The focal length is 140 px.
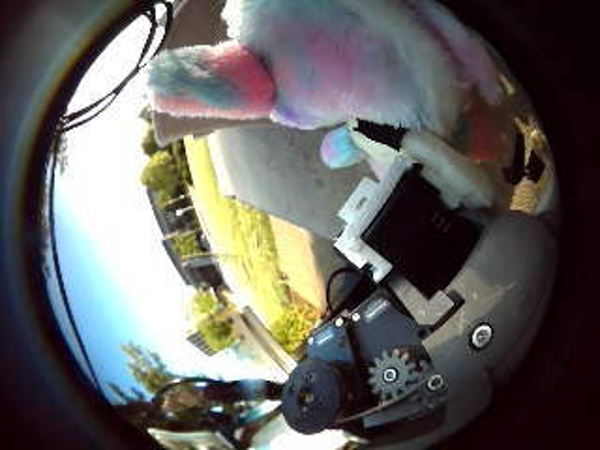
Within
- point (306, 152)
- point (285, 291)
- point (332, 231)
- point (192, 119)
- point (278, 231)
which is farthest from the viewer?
point (285, 291)

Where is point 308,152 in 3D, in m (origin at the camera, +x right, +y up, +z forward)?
(0.012, 0.093, 0.179)

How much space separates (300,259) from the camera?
141.6 cm

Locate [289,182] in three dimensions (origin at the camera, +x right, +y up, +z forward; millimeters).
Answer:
(-17, 66, 234)

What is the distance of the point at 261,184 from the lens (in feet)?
1.000

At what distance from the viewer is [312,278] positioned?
4.627ft

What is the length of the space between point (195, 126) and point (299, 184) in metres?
0.158

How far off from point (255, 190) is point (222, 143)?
227 mm

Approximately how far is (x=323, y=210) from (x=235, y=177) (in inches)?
12.85

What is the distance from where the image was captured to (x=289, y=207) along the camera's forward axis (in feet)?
0.871

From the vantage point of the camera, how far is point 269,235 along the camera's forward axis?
173.3 cm

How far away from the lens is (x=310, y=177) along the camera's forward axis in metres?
0.196

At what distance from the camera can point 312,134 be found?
16.1cm

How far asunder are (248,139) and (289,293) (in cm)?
224.4

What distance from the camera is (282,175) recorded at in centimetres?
24.0

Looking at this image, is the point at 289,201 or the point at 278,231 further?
the point at 278,231

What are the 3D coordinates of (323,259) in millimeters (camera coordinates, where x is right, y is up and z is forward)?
(197, -310, 1147)

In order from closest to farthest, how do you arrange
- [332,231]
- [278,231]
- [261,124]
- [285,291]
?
[261,124]
[332,231]
[278,231]
[285,291]

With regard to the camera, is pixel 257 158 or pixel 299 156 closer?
pixel 299 156

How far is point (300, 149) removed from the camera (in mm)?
185

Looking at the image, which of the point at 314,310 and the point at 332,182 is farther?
the point at 314,310

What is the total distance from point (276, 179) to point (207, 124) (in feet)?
0.524

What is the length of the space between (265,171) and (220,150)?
283 mm
